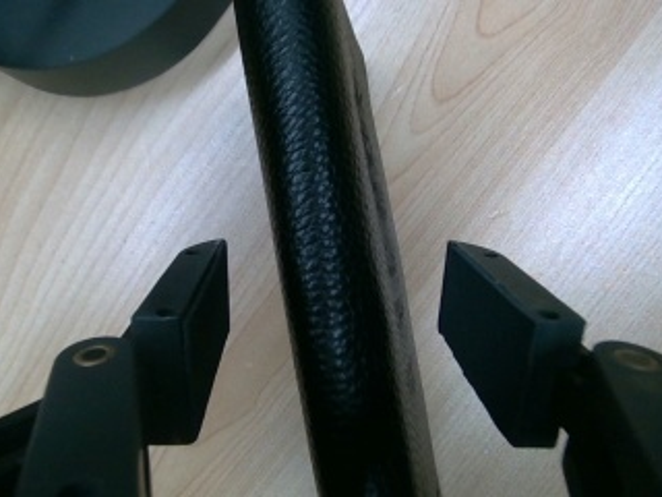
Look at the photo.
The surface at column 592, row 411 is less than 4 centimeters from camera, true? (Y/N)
N.

